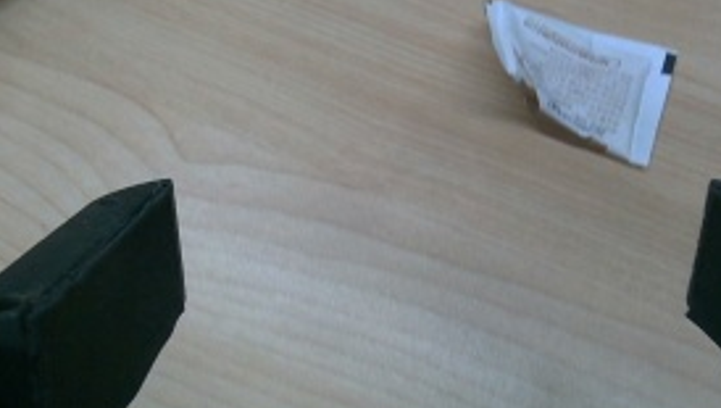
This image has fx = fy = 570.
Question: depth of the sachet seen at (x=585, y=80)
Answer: Roughly 18.1 cm

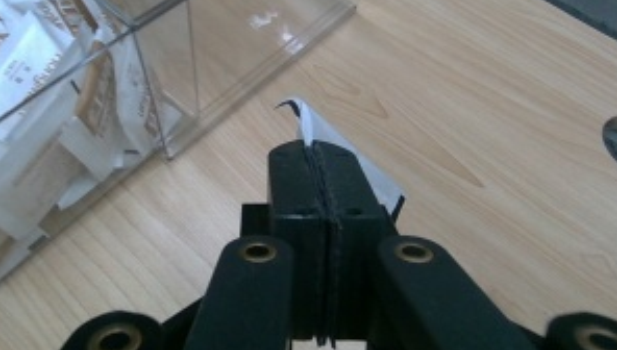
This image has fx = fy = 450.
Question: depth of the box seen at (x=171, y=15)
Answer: Roughly 18.2 cm

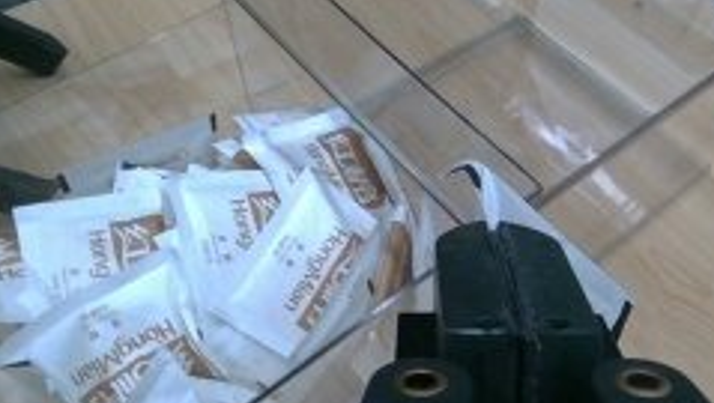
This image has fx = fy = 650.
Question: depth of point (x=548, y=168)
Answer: Roughly 34.0 cm

